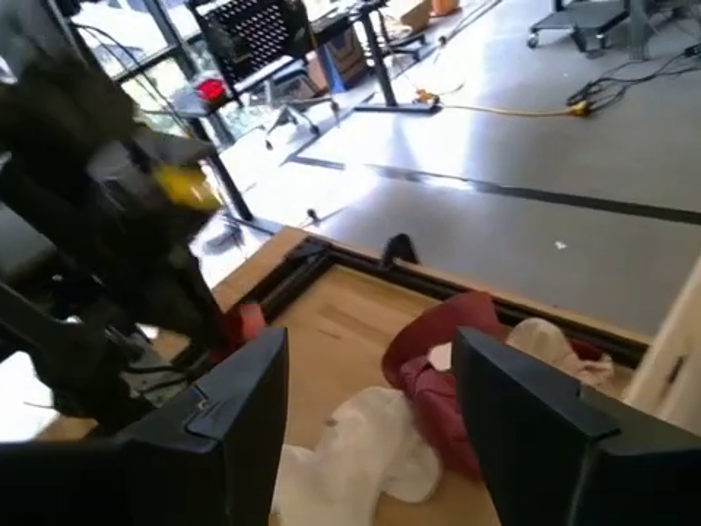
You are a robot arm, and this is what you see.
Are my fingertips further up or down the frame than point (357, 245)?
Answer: Down
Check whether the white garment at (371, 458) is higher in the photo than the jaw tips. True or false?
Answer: False
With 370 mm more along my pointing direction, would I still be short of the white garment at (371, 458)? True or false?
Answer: False
